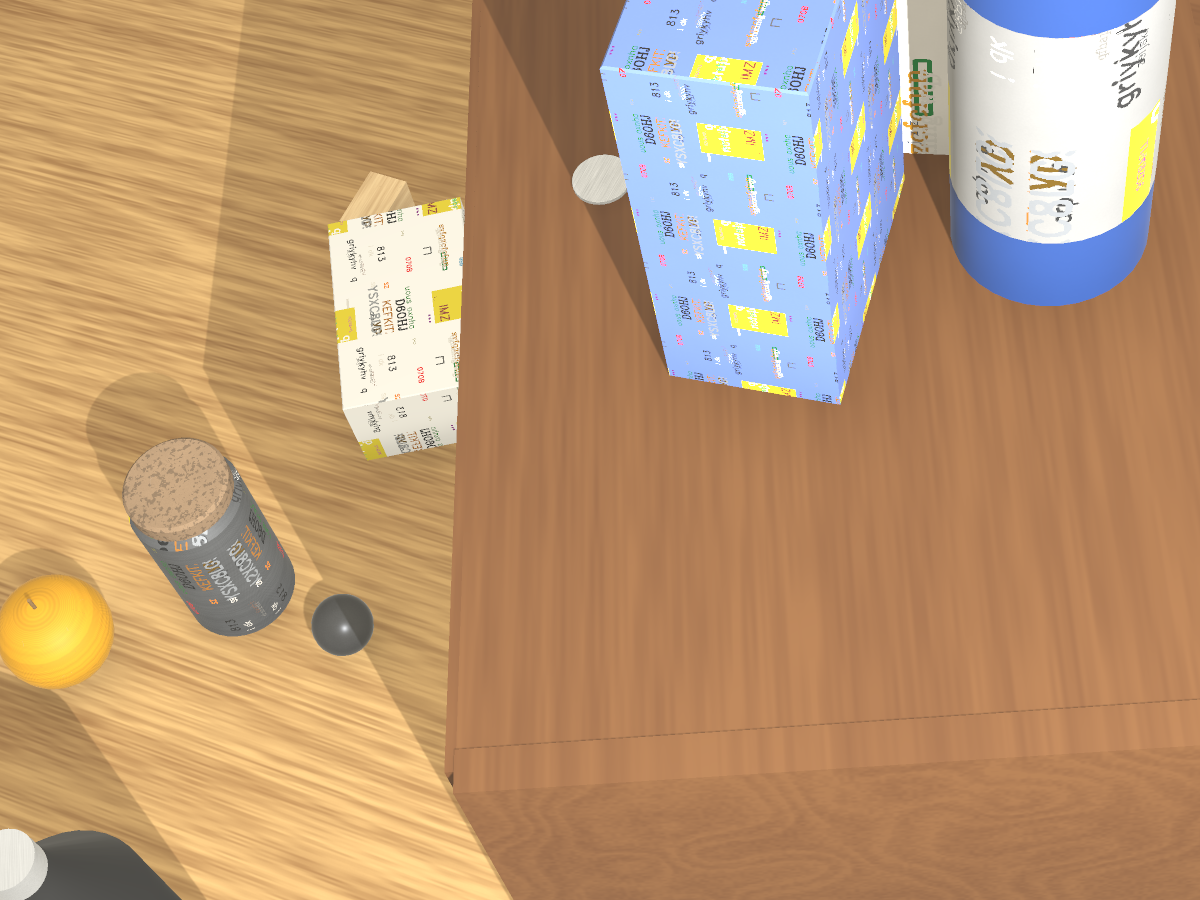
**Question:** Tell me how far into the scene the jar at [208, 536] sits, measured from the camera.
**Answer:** 124.5 centimeters from the camera.

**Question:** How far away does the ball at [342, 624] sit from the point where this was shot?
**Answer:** Roughly 130.0 centimeters.

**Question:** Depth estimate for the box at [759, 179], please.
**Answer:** Looks like 67.4 centimeters.

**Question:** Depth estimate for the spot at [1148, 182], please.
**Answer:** Estimated at 75.3 centimeters.

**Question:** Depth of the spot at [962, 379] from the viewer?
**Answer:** It's about 77.8 centimeters away.

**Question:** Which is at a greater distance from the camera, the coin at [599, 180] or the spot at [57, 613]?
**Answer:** It would be the spot at [57, 613].

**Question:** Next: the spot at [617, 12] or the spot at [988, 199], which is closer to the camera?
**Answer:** Should be the spot at [988, 199].

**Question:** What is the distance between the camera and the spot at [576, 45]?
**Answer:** Approximately 89.6 centimeters.

